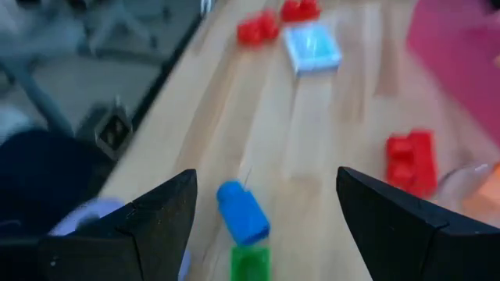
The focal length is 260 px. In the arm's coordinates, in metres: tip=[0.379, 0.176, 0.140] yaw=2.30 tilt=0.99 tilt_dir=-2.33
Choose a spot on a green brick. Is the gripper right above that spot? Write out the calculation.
Green brick: at (250, 261)
Going straight down, the gripper lands at: (279, 257)
Offset right in the image ≈ -0.024 m
Offset up in the image ≈ -0.010 m
Image right, in the arm's axes = (cos(yaw), sin(yaw)) = (cos(2.30), sin(2.30)) = (-0.666, 0.746)
Image up, in the arm's axes = (-sin(yaw), cos(yaw)) = (-0.746, -0.666)
Move = offset right × image right + offset up × image up = -0.024 × (-0.666, 0.746) + (-0.010) × (-0.746, -0.666) = (0.023, -0.011) m
New position = tip + move = (0.379, 0.176) + (0.023, -0.011) = (0.402, 0.165) m
Distance to move = √(0.023² + (-0.011)²) = 0.025 m
Lined up (within 0.02 m)? 0.025 ≥ 0.02, so no
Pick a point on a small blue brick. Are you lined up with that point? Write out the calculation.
Small blue brick: at (243, 212)
Going straight down, the gripper lands at: (279, 257)
Offset right in the image ≈ -0.029 m
Offset up in the image ≈ 0.030 m
Image right, in the arm's axes = (cos(yaw), sin(yaw)) = (cos(2.30), sin(2.30)) = (-0.666, 0.746)
Image up, in the arm's axes = (-sin(yaw), cos(yaw)) = (-0.746, -0.666)
Move = offset right × image right + offset up × image up = -0.029 × (-0.666, 0.746) + 0.030 × (-0.746, -0.666) = (-0.003, -0.042) m
New position = tip + move = (0.379, 0.176) + (-0.003, -0.042) = (0.376, 0.134) m
Distance to move = √((-0.003)² + (-0.042)²) = 0.042 m
Lined up (within 0.02 m)? 0.042 ≥ 0.02, so no
